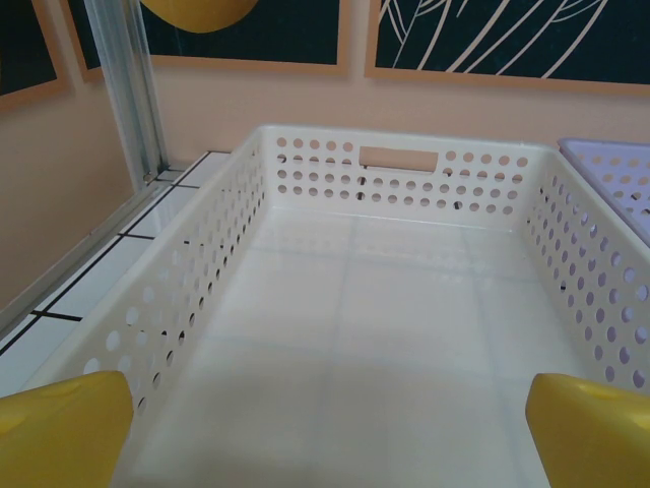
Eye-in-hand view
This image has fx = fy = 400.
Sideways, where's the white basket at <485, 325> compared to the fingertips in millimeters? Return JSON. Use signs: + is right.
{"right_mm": 107}

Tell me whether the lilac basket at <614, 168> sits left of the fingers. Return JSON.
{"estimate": false}

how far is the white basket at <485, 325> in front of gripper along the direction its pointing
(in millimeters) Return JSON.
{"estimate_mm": 149}

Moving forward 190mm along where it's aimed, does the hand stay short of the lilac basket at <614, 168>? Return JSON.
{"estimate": true}

